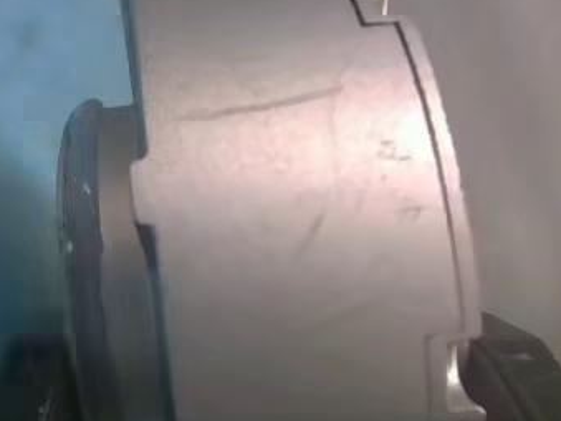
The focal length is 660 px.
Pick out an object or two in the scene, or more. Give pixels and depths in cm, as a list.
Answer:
- motor housing [300, 353]: 6.6 cm

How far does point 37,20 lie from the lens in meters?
0.212

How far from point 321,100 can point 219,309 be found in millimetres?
26

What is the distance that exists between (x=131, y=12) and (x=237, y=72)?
15mm

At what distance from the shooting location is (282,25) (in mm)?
78

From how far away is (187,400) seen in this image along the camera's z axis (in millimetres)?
63

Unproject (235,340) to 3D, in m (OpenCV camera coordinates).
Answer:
(-0.004, 0.013, 0.064)

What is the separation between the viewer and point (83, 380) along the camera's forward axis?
0.073m

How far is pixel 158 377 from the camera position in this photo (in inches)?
2.77

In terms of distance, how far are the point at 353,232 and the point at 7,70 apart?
0.142 m

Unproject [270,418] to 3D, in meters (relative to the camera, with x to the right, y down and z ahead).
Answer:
(-0.001, 0.021, 0.065)

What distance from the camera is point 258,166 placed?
7.0 cm

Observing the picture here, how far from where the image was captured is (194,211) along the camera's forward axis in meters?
0.066

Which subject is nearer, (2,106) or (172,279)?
(172,279)

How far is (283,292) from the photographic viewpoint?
66 millimetres

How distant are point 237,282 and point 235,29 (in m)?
0.031

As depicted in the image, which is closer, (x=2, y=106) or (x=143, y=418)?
(x=143, y=418)
